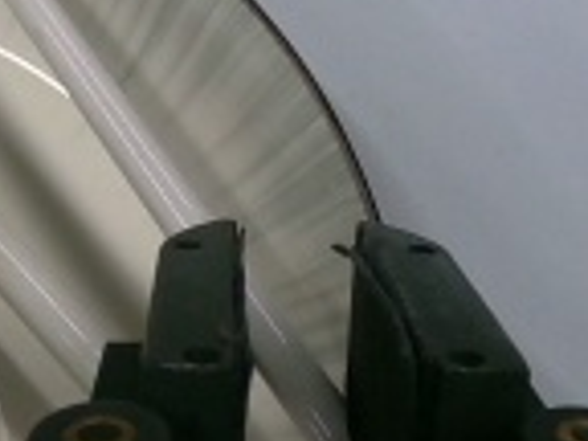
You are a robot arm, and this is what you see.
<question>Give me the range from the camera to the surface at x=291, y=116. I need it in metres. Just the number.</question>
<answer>0.128</answer>
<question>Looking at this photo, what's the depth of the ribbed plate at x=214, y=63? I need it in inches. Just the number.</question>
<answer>5.2</answer>
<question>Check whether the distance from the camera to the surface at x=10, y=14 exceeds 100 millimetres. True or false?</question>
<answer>true</answer>
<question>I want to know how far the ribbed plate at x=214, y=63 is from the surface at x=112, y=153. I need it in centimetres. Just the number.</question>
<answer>2.0</answer>
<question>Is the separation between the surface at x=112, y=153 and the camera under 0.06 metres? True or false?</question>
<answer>false</answer>
